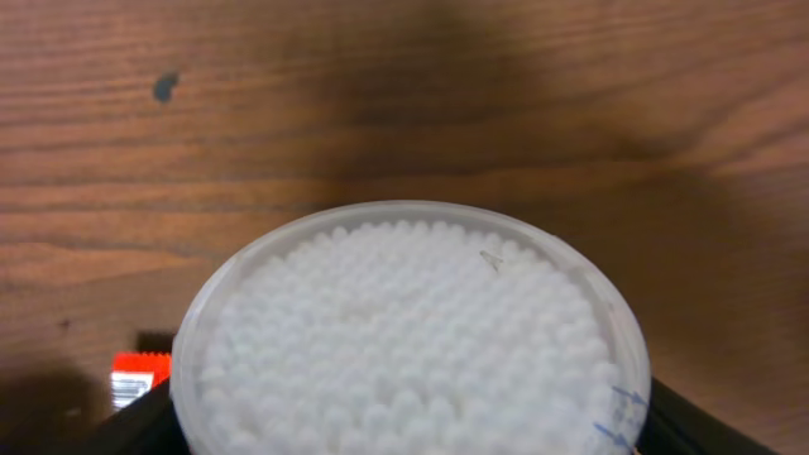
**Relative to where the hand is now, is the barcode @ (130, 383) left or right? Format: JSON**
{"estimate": "left"}

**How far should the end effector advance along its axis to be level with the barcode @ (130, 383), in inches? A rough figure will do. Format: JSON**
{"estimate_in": 2}

